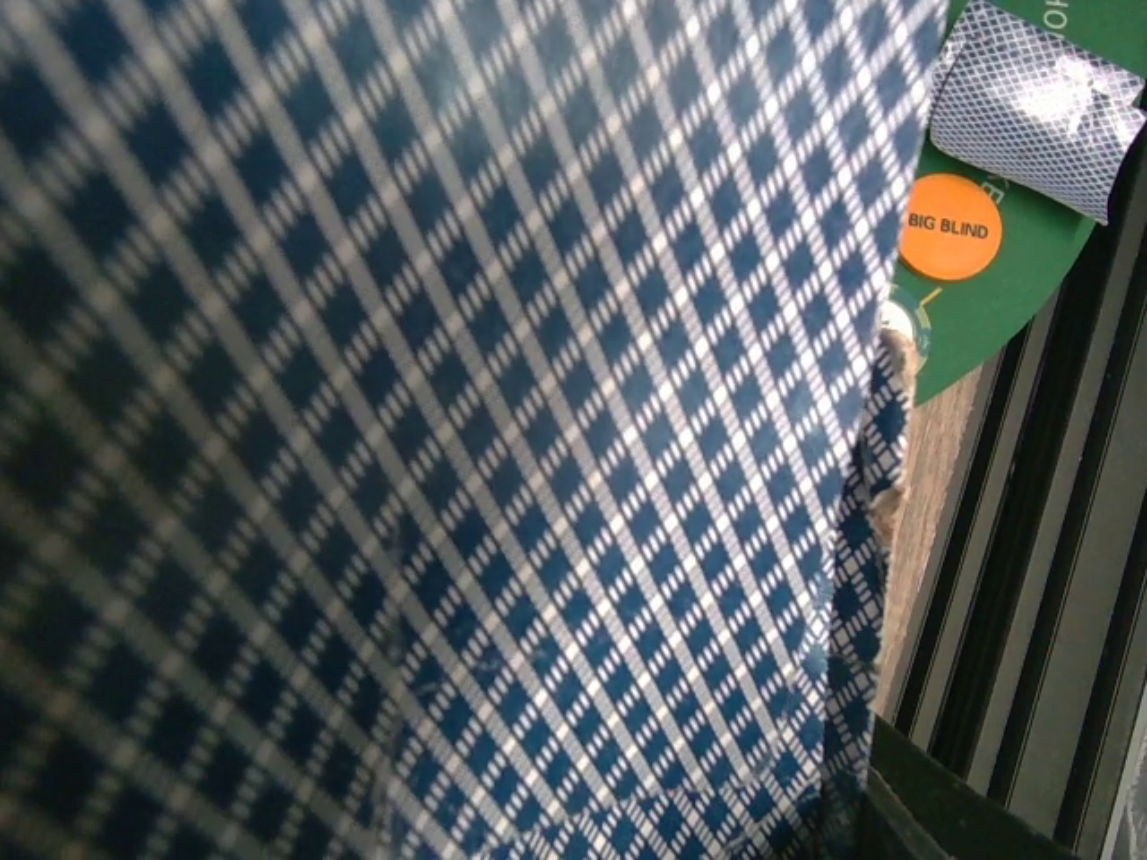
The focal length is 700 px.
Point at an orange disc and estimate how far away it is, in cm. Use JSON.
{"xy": [954, 228], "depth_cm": 30.3}
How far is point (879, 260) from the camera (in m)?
0.050
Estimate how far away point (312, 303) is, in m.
0.042
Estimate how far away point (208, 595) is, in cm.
4.2
